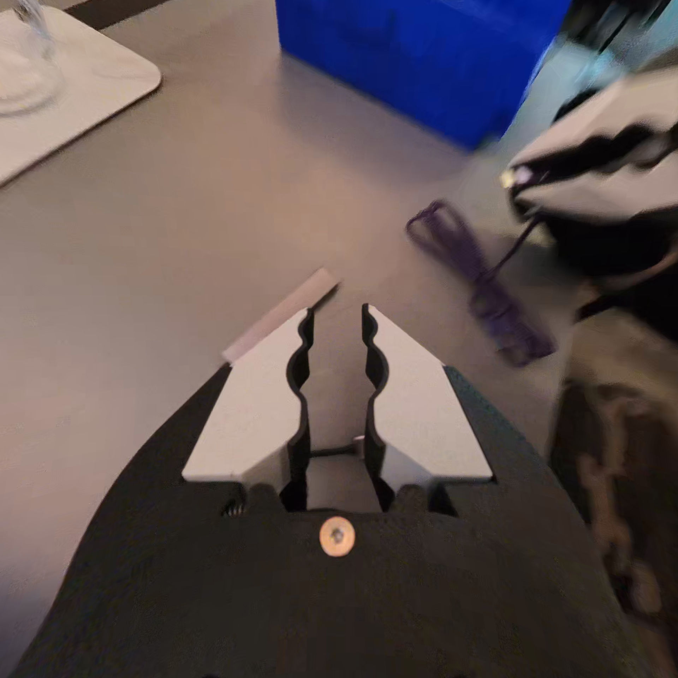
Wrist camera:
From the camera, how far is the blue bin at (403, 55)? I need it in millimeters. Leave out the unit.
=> 288
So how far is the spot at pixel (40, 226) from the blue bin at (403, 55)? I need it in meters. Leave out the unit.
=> 0.363
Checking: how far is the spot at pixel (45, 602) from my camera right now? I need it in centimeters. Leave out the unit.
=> 14.8
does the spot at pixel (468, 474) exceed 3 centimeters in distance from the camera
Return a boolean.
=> True
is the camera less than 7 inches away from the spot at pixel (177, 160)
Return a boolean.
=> False
